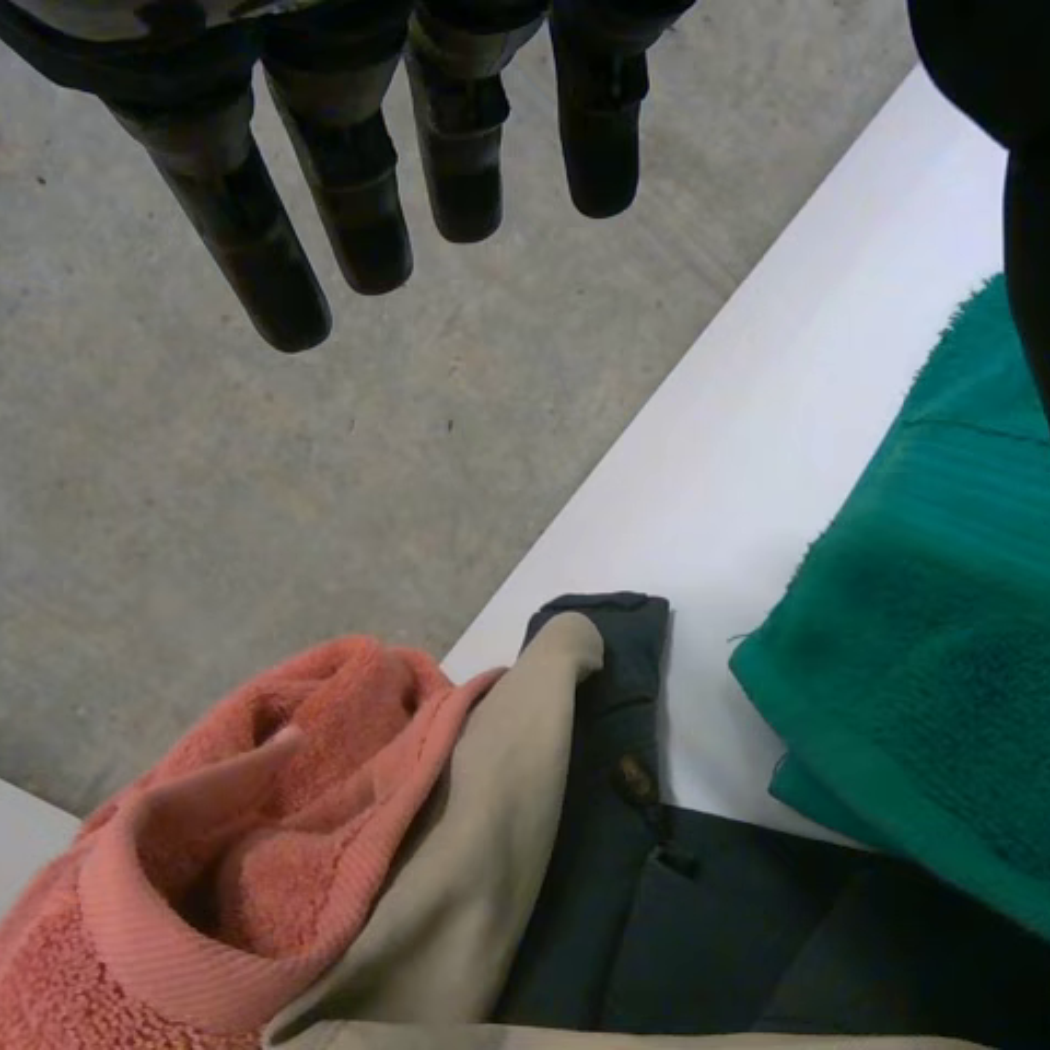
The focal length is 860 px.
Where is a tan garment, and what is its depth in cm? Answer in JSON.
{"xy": [432, 952], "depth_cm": 18.6}
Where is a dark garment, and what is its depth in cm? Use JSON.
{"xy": [679, 924], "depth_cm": 20.0}
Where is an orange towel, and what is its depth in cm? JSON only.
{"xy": [202, 897], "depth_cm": 20.8}
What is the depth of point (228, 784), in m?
0.23
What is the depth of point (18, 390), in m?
0.52
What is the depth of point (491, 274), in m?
0.59
